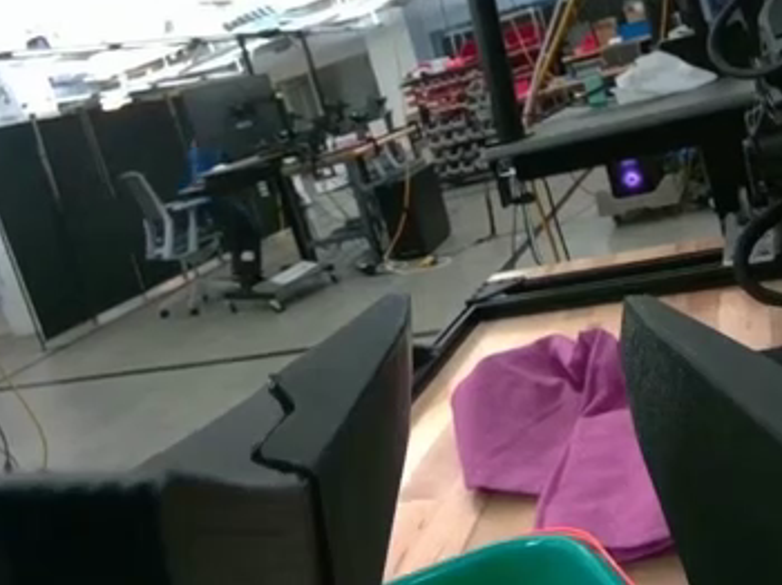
How much farther forward along the approach axis is the purple cloth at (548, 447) than the fingertips? Round it.

The approach depth from the fingertips to the purple cloth is about 32 cm.

Relative to where the hand is now, is the purple cloth left or right?

To bring the tool in line with the purple cloth, nudge it right.

vertical gripper-frame offset to the purple cloth? Round it.

The end-effector-frame vertical offset from the gripper line to the purple cloth comes out to 28 cm down.

